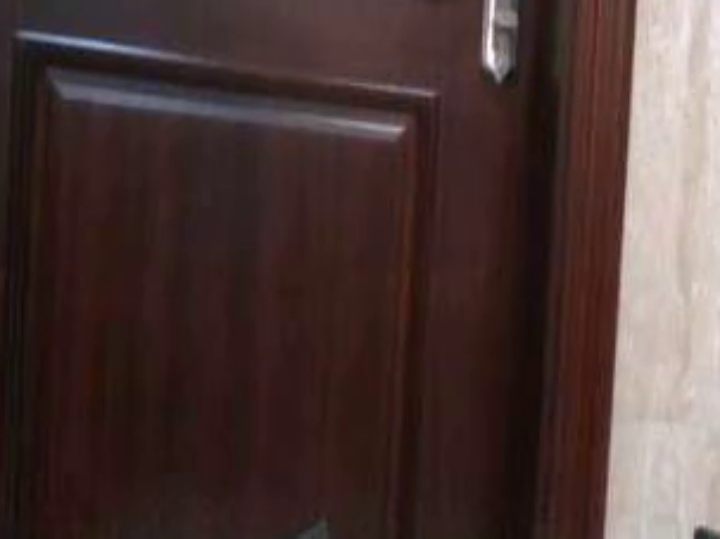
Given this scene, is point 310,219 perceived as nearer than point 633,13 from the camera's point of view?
No

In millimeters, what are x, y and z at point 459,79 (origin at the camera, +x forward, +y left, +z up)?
(890, -119, 165)

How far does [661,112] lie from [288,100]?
0.411m

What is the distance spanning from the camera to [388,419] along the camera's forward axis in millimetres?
892

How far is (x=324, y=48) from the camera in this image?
0.881 m

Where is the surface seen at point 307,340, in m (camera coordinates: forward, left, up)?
(0.885, 0.054, -0.060)

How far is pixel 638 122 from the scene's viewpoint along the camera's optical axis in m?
0.802

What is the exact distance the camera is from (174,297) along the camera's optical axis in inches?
34.42

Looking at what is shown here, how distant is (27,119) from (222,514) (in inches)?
14.70

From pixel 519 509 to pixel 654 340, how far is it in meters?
0.205

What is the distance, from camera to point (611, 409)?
2.572ft

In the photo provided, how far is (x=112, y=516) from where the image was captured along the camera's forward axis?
2.866 feet

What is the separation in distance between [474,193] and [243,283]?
0.891 feet

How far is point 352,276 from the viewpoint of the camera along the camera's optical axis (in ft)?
2.911

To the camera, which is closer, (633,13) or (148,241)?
(633,13)

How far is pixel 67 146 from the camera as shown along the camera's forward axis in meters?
0.864

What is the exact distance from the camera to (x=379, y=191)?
0.887 metres

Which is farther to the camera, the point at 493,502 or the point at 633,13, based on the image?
the point at 493,502

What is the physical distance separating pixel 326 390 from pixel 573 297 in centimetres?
29.1

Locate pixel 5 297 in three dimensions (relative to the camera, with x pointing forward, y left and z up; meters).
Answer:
(0.862, 0.362, -0.023)

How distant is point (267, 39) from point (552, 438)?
1.477 feet
